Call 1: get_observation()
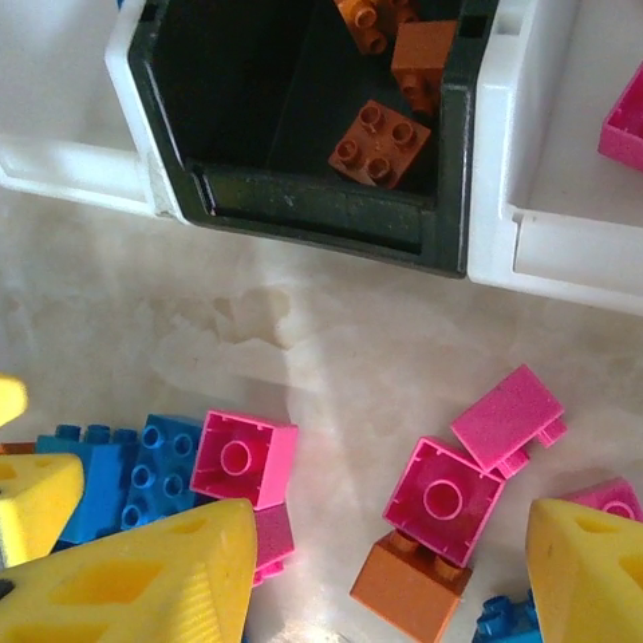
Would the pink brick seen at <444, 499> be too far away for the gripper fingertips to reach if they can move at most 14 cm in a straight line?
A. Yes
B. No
B
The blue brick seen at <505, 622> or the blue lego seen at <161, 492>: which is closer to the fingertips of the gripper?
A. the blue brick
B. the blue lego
A
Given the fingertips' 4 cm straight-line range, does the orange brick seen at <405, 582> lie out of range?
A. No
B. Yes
B
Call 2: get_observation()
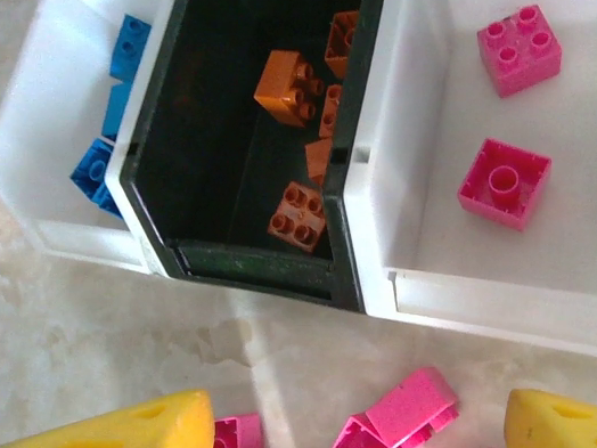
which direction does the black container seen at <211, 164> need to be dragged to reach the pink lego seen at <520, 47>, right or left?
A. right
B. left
A
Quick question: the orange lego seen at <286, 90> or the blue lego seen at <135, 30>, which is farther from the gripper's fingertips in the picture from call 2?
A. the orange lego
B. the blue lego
B
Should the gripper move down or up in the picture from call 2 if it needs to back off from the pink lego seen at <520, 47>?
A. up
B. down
B
